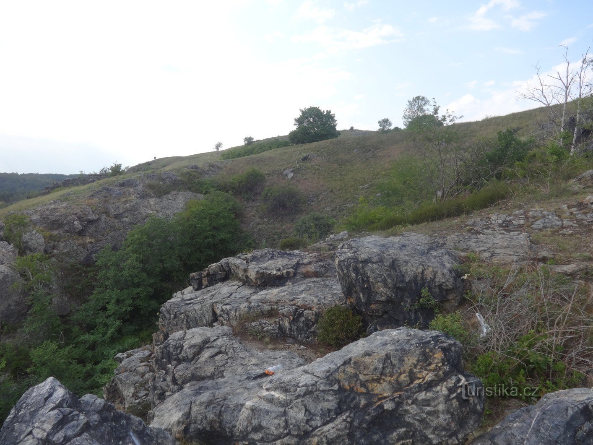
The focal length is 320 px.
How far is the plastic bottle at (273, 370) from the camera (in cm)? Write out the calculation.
Edges: (264, 372), (282, 367)
Real size ≈ 31.5 cm
Apparent size = sqrt((282 - 264)^2 + (372 - 367)^2) = 19 px
Distance from the camera = focal length * real size / apparent size = 320 * 31.5 / 19 = 530.5 cm
